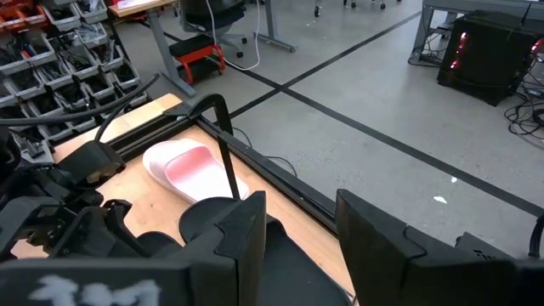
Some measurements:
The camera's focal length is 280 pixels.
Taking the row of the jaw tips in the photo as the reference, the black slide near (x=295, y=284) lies below it.
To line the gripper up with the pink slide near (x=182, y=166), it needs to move 17.3 cm left.
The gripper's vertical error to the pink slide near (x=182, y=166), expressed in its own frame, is 13.5 cm down.
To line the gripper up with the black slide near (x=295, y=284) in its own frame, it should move 1.4 cm right and 18.6 cm down.
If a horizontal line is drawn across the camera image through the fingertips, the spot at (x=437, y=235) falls below it.
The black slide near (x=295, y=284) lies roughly 23.2 cm from the fingertips.
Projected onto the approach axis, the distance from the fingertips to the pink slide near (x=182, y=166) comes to 35.5 cm.
